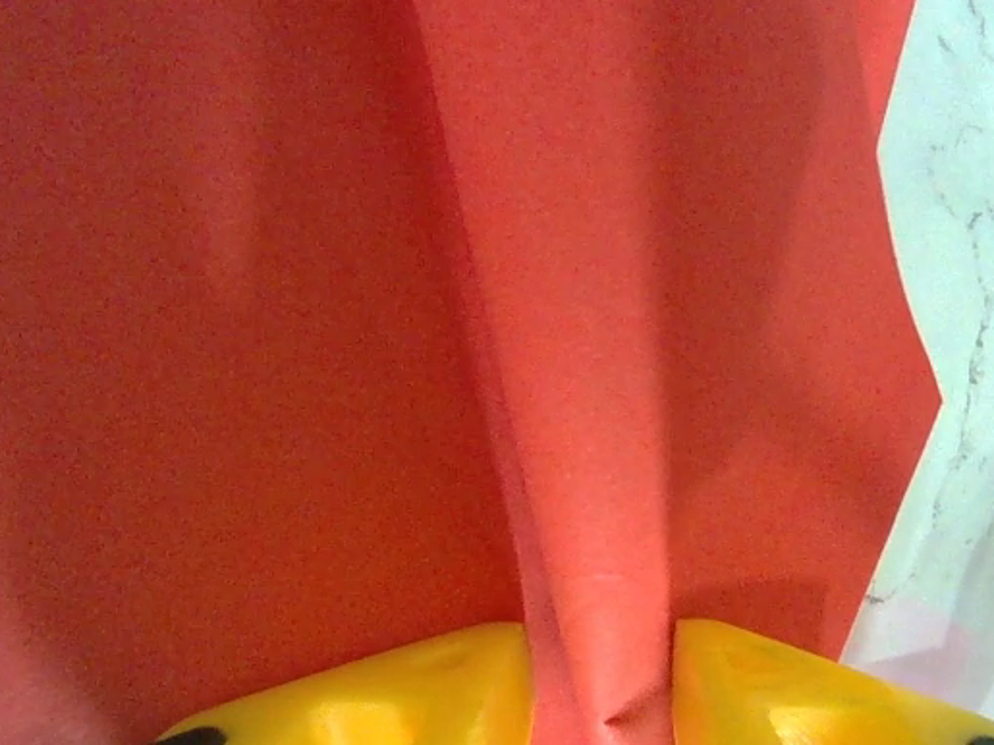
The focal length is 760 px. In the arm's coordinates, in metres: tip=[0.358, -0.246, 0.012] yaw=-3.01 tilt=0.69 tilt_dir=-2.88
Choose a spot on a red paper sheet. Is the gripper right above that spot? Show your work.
Red paper sheet: pixel (429, 298)
Spot straight below the gripper: (595, 656)
Gap right in the image ≈ -0.017 m
Gap up in the image ≈ 0.049 m
Image right, in the arm's axes = (cos(yaw), sin(yaw)) = (cos(-3.01), sin(-3.01)) = (-0.991, -0.131)
Image up, in the arm's axes = (-sin(yaw), cos(yaw)) = (0.131, -0.991)
Move = gap right × image right + gap up × image up = -0.017 × (-0.991, -0.131) + 0.049 × (0.131, -0.991) = (0.023, -0.046) m
New position = tip + move = (0.358, -0.246) + (0.023, -0.046) = (0.381, -0.292) m
Length of the move = √(0.023² + (-0.046)²) = 0.051 m
Lined up (within 0.02 m)? 0.051 ≥ 0.02, so no
